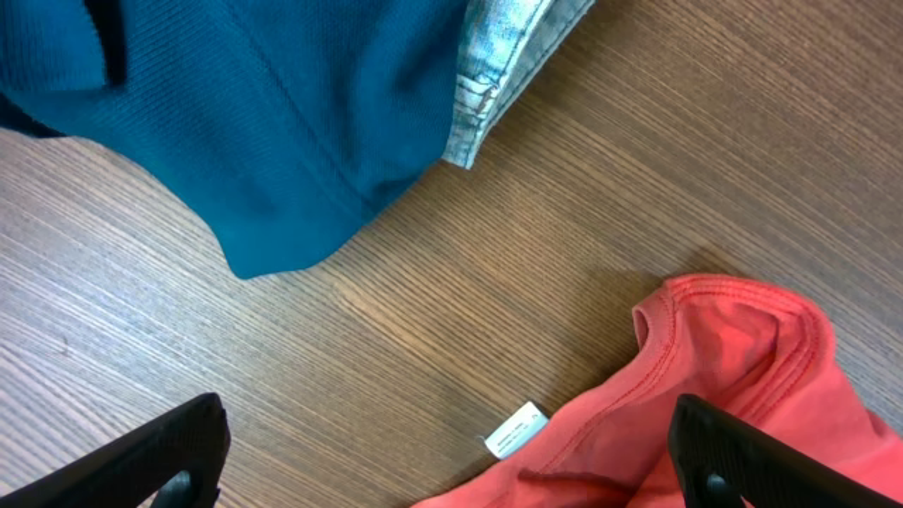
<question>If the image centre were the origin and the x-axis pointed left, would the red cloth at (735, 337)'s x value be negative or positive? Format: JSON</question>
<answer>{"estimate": "negative"}</answer>
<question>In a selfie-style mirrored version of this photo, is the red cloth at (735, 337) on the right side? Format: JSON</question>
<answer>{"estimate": "no"}</answer>
